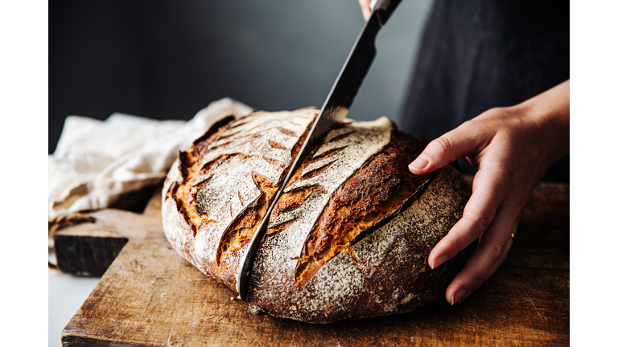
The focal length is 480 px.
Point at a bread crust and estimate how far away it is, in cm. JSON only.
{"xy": [317, 219], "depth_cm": 38.7}
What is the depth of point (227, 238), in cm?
40.4
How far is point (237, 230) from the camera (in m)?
0.403
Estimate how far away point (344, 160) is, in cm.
42.5
